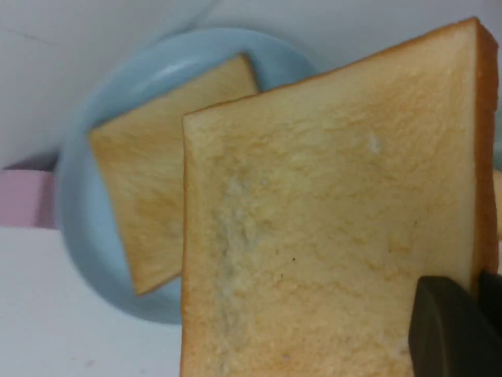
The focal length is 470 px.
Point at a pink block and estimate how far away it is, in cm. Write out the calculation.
Pixel: (25, 186)
Edges: (23, 226), (24, 169)
Apparent span = √((24 − 23)² + (226 − 169)²) = 57 px
Real span ≈ 3.7 cm
Distance from the camera = focal length × real span ÷ apparent span = 470 × 3.7 ÷ 57 = 30.5 cm
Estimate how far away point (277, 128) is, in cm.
14.2
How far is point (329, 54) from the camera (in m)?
0.312
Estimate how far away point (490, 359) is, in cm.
7.8
